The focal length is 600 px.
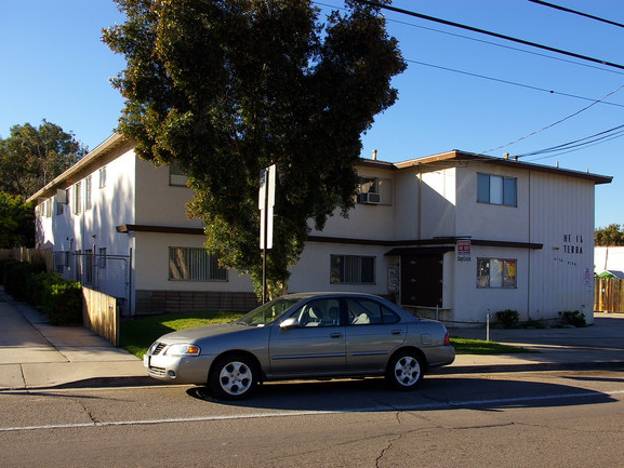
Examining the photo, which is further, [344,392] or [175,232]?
[175,232]

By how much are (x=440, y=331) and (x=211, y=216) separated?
21.8ft

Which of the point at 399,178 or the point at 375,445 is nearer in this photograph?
the point at 375,445

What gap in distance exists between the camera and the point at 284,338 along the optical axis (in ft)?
28.5

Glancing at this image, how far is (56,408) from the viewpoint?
7851 mm

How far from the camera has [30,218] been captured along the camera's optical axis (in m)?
41.5

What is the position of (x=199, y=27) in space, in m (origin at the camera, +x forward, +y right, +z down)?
(12.46, -2.33, -4.28)

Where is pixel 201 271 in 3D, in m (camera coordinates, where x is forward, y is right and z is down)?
(19.72, -3.61, 1.24)

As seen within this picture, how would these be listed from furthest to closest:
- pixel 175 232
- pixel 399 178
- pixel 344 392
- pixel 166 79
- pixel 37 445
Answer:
pixel 399 178 → pixel 175 232 → pixel 166 79 → pixel 344 392 → pixel 37 445

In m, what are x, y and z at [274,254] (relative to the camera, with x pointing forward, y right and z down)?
(13.88, -0.87, 0.48)

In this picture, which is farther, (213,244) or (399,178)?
(399,178)

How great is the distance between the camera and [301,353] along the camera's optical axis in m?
8.73

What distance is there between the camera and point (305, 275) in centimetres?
2132

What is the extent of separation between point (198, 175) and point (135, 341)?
3.94m

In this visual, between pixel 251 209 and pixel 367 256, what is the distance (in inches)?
371

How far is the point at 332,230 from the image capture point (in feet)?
71.6

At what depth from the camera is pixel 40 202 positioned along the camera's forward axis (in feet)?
125

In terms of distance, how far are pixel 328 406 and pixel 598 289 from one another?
28.2 m

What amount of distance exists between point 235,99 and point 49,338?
679 centimetres

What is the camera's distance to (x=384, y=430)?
6.97 m

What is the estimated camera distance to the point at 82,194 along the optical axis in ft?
84.0

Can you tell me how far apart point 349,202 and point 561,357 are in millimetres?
6203

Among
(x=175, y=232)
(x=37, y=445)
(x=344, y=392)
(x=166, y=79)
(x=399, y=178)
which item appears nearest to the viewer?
(x=37, y=445)
